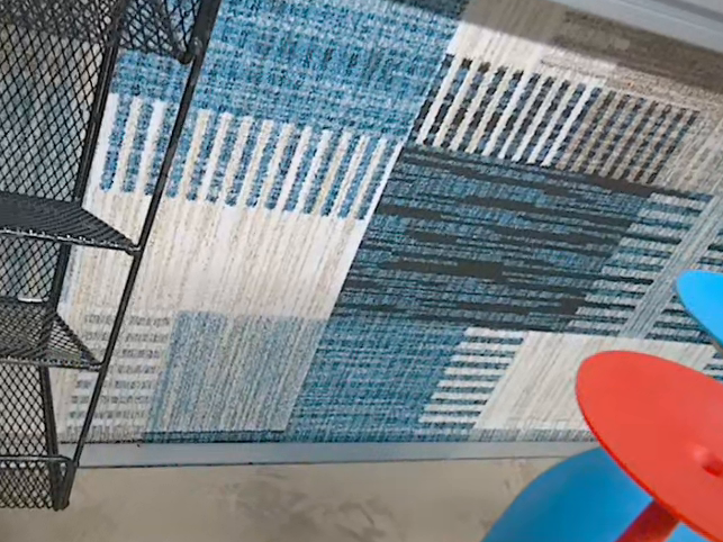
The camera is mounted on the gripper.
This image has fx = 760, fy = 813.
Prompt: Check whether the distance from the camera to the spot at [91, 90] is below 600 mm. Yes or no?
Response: yes

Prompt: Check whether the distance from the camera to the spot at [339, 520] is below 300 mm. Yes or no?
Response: no

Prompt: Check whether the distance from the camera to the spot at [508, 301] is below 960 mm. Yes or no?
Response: yes

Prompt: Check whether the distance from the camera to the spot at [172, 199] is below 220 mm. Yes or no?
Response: no

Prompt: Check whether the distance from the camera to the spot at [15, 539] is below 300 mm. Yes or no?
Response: no

